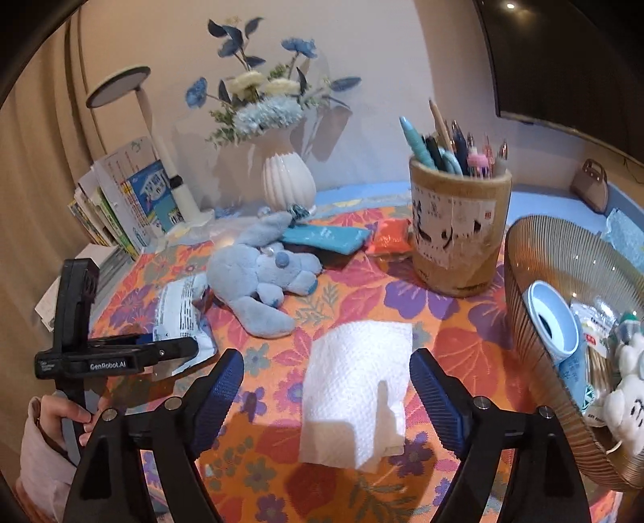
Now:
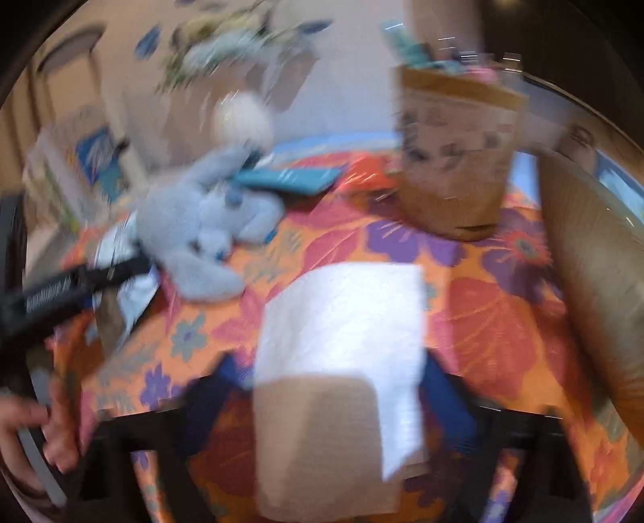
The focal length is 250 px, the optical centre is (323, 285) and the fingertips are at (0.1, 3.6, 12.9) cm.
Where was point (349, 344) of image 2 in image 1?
[364, 372]
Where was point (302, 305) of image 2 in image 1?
[337, 345]
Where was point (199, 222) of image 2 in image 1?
[257, 279]
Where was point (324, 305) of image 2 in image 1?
[350, 347]
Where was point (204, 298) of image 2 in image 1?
[265, 333]
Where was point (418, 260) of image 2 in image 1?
[420, 314]
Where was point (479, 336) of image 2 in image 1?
[454, 371]
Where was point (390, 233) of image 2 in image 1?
[402, 292]
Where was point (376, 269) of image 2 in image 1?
[384, 325]
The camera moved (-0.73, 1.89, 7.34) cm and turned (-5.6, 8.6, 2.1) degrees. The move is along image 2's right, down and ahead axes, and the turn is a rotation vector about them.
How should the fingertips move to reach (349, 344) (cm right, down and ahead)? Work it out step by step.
Match in image 1: (364, 372)
Lens distortion: too large to triangulate
Depth by eye ≈ 9.5 cm
Right of the camera = (x - centre x) * depth / focal length = (349 - 323) * 9.5 / 250 = 1.0 cm
Down from the camera = (y - centre y) * depth / focal length = (344 - 285) * 9.5 / 250 = 2.2 cm
From the fingertips = (right, down, depth) - fingertips = (1.0, 2.2, 9.5) - (0.1, 3.6, 12.9) = (0.9, -1.4, -3.4) cm
Between the fingers? no
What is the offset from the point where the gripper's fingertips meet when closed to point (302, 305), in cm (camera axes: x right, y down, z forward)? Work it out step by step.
Match in image 1: (337, 345)
Lens distortion: too large to triangulate
Depth by eye ≈ 11.7 cm
Right of the camera = (x - centre x) * depth / focal length = (302 - 323) * 11.7 / 250 = -1.0 cm
Down from the camera = (y - centre y) * depth / focal length = (305 - 285) * 11.7 / 250 = 0.9 cm
From the fingertips = (right, down, depth) - fingertips = (-1.0, 0.9, 11.7) - (0.1, 3.6, 12.9) = (-1.1, -2.7, -1.2) cm
Between the fingers? no
